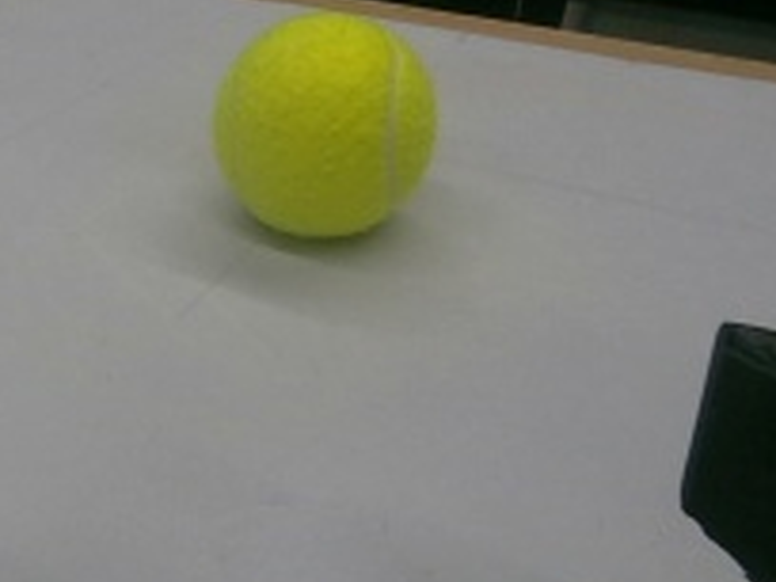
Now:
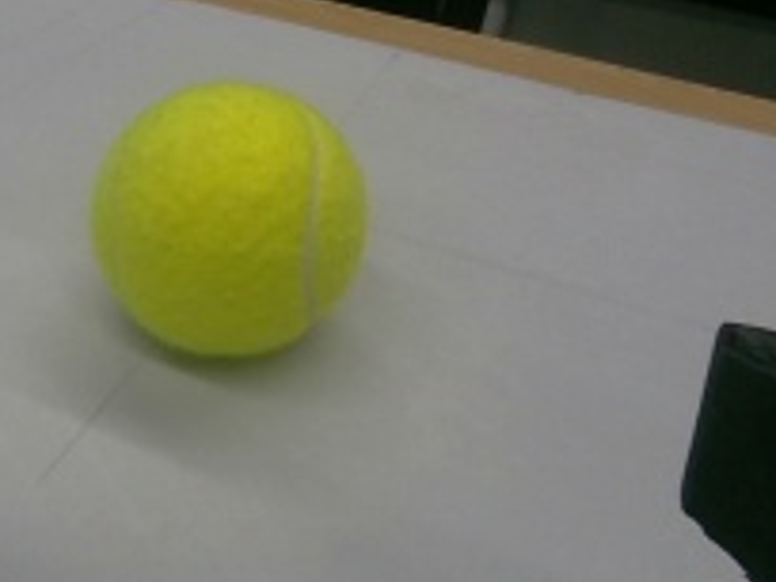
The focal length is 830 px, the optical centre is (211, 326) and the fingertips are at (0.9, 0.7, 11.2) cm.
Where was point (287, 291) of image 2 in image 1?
[373, 166]
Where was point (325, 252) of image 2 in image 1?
[403, 136]
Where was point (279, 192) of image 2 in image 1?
[366, 84]
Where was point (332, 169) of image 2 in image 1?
[408, 71]
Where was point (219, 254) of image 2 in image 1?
[320, 134]
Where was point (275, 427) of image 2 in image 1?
[365, 287]
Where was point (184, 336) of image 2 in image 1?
[289, 215]
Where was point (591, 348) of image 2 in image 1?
[643, 241]
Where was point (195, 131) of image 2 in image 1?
[300, 41]
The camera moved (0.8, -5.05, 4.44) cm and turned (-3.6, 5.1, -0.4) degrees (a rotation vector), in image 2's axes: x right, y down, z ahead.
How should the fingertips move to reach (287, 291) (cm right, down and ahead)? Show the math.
Same point in image 1: (373, 166)
Lens distortion: small
Without the rotation = (373, 166) rotated by (3.6, -5.1, 0.4) degrees = (300, 115)
Disparity in y = 115 - 291 = -176 px
Pixels from centre = 115 - 326 = -211 px
Depth = (focal length × move down - pixels from centre × move ahead) / disparity = (830 × (-5.05) - (-211) × 4.44) / (-176) = (-4191.5 - (-936.84)) / (-176) = -3254.66 / (-176) = 18.5 cm
Right of the camera = (x - centre x) × depth / focal length = (287 - 211) × 18.5 / 830 = 1.7 cm
Down from the camera = (y - centre y) × depth / focal length = (291 - 326) × 18.5 / 830 = -0.8 cm
From the fingertips = (right, down, depth) - fingertips = (1.7, -0.8, 18.5) - (0.9, 0.7, 11.2) = (0.8, -1.5, 7.3) cm
Would the fingertips close on that exact spot? no
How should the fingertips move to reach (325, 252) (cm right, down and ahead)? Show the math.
Same point in image 1: (403, 136)
Lens distortion: small
Without the rotation = (403, 136) rotated by (3.6, -5.1, 0.4) degrees = (330, 85)
Disparity in y = 85 - 252 = -167 px
Pixels from centre = 85 - 326 = -241 px
Depth = (focal length × move down - pixels from centre × move ahead) / disparity = (830 × (-5.05) - (-241) × 4.44) / (-167) = (-4191.5 - (-1070.04)) / (-167) = -3121.46 / (-167) = 18.7 cm
Right of the camera = (x - centre x) × depth / focal length = (325 - 211) × 18.7 / 830 = 2.6 cm
Down from the camera = (y - centre y) × depth / focal length = (252 - 326) × 18.7 / 830 = -1.7 cm
From the fingertips = (right, down, depth) - fingertips = (2.6, -1.7, 18.7) - (0.9, 0.7, 11.2) = (1.7, -2.4, 7.5) cm
Would the fingertips close on that exact spot? no
